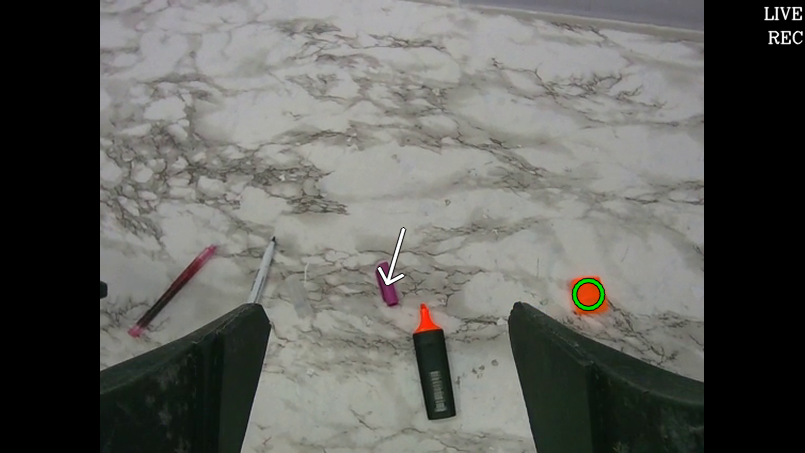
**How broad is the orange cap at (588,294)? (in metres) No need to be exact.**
0.03

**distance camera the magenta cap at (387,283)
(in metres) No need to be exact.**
0.39

